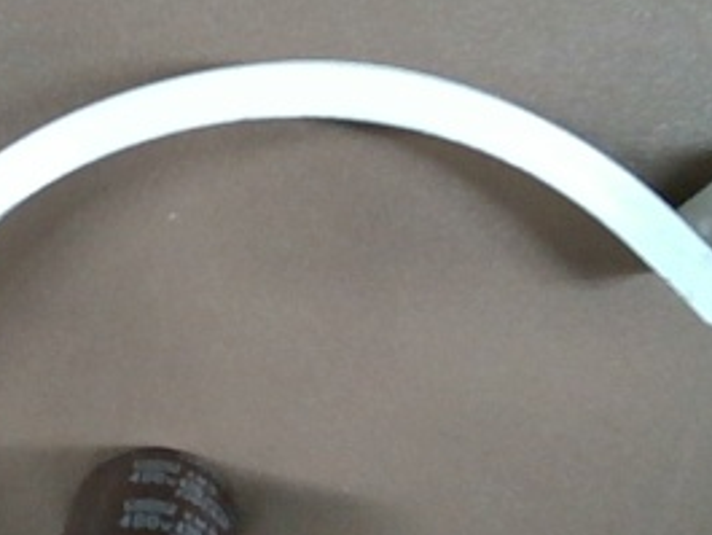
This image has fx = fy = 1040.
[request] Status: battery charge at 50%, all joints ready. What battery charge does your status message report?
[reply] The battery charge is reported as 50%.
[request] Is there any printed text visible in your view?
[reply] Yes, there is.
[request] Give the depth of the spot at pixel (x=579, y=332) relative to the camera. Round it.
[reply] About 18 centimeters.
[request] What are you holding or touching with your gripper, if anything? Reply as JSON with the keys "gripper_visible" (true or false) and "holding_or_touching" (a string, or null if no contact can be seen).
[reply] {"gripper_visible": false, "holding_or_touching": null}
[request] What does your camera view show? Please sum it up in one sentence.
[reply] A curved white band arches across a plain brown surface, with part of a dark rounded object with pale printed text at the bottom left and a bit of a light object at the right edge.
